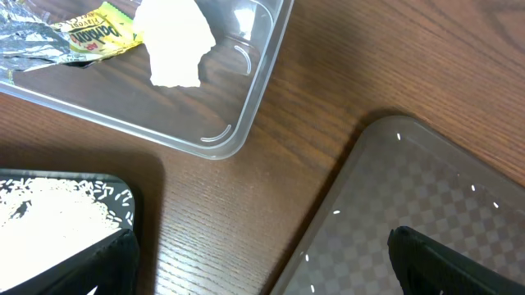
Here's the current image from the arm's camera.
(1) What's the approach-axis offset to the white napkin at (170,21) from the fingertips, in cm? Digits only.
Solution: 17.4
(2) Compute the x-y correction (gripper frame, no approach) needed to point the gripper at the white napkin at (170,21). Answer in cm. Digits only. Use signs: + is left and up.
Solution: 7.9, 7.0
